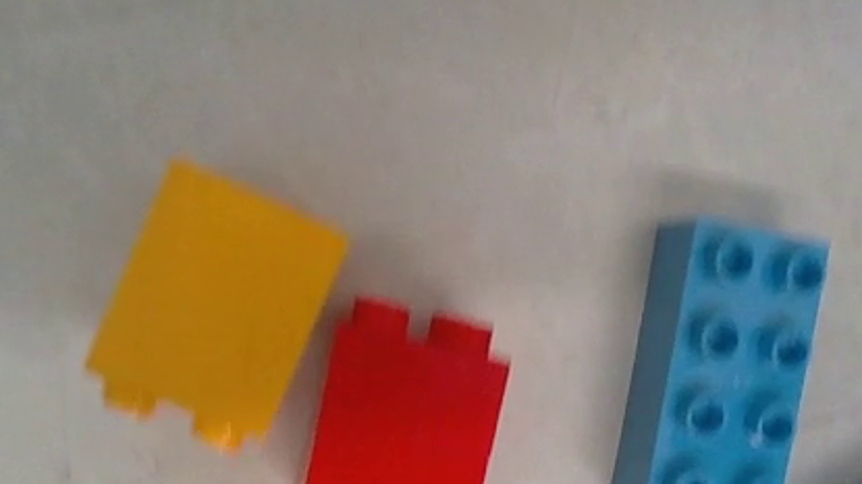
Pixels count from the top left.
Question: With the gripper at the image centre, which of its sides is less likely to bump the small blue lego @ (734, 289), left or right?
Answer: left

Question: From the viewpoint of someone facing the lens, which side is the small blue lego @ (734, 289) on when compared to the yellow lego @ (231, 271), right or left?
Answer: left

